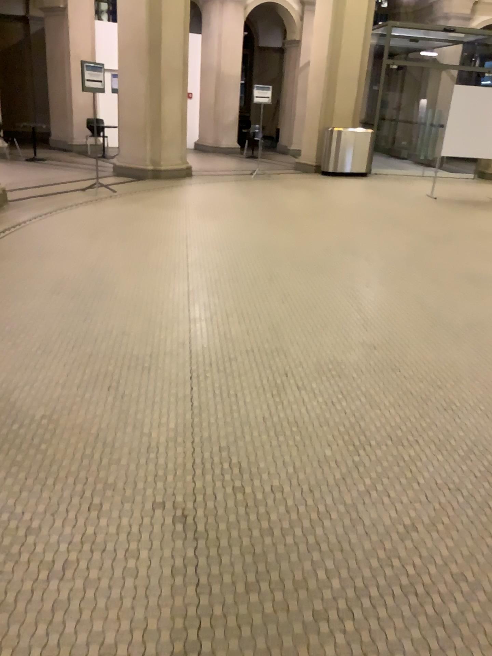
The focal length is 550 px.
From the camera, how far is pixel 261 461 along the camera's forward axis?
2396 millimetres

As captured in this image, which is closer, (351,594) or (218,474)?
(351,594)

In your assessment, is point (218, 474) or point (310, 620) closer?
point (310, 620)

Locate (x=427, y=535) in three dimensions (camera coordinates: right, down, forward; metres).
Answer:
(0.68, 0.80, 2.04)

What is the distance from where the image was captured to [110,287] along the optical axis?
4379 mm

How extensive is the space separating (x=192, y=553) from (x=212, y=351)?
1.66 meters

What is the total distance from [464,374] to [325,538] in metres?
1.75

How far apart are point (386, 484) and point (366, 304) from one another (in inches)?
87.6

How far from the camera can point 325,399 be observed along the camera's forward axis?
2939 mm

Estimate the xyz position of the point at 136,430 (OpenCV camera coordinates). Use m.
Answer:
(-0.51, 0.51, 2.56)

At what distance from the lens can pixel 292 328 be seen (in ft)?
12.6

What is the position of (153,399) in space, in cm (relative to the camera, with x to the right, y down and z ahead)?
(-47, 41, 283)

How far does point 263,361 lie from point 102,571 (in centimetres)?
175

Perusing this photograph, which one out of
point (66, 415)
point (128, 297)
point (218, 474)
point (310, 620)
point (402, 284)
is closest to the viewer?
point (310, 620)

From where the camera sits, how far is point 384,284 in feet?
15.9

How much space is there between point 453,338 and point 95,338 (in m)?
2.44

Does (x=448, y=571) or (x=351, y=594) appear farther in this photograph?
(x=448, y=571)

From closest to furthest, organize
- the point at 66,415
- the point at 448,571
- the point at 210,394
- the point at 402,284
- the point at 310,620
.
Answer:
the point at 310,620, the point at 448,571, the point at 66,415, the point at 210,394, the point at 402,284

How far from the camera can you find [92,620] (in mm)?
1619

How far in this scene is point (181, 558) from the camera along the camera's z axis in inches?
73.1

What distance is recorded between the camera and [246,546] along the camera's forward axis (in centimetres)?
193

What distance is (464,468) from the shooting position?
243 centimetres

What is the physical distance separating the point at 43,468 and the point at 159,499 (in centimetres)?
51
